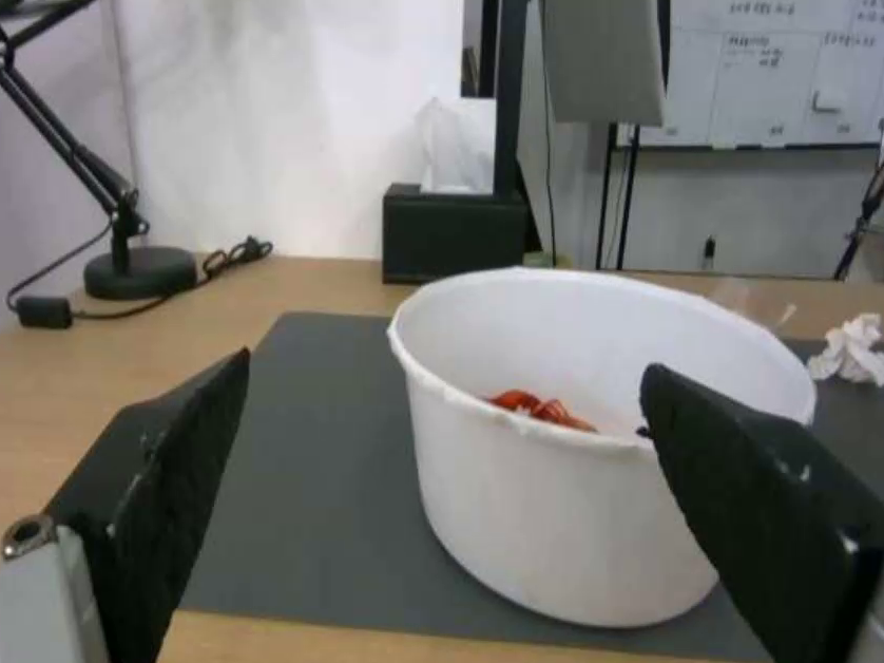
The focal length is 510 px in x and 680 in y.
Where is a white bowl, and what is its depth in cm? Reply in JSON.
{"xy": [560, 515], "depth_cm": 23.4}
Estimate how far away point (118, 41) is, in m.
0.794
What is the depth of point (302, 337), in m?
0.573
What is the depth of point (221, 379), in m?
0.112
